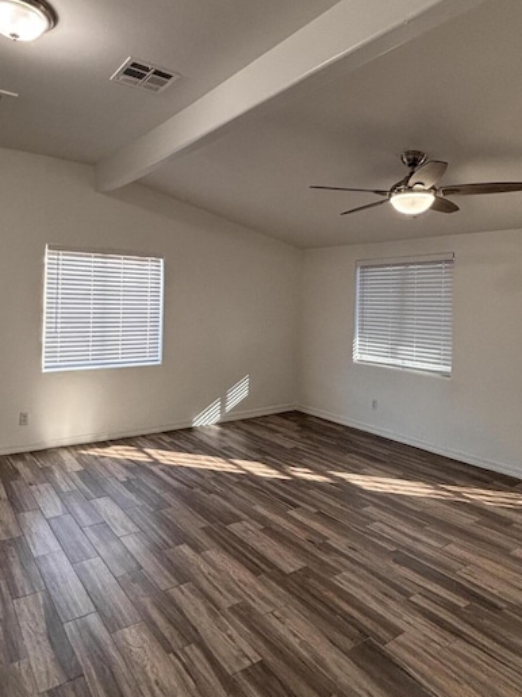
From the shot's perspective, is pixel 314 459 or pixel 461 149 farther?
pixel 314 459

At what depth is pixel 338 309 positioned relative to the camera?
5.99m

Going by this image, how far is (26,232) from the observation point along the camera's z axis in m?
4.19

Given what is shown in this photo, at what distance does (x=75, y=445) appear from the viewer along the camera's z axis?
15.5ft

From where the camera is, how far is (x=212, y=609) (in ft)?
7.81

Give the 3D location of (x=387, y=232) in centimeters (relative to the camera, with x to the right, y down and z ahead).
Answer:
(141, -135, 493)

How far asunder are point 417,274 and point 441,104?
113 inches

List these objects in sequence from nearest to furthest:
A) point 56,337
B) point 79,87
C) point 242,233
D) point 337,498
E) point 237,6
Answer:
1. point 237,6
2. point 79,87
3. point 337,498
4. point 56,337
5. point 242,233

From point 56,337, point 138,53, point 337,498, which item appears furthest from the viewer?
point 56,337

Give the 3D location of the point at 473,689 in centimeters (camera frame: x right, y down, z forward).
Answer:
(86, 135, 203)

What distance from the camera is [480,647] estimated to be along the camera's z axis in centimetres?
226

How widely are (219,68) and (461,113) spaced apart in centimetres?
140

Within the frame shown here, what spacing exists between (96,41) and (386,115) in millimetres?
1691

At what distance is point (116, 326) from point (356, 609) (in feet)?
11.8

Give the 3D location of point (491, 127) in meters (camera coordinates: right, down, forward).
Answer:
(1.34, -1.31, 2.52)

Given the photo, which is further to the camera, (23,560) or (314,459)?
(314,459)

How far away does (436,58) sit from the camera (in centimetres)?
199

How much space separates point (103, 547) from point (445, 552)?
7.09 ft

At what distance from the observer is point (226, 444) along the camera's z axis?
5050 millimetres

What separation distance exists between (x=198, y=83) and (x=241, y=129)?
582 millimetres

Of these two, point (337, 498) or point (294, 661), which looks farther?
point (337, 498)

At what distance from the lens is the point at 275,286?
20.6 ft

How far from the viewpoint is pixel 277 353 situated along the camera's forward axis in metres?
6.44
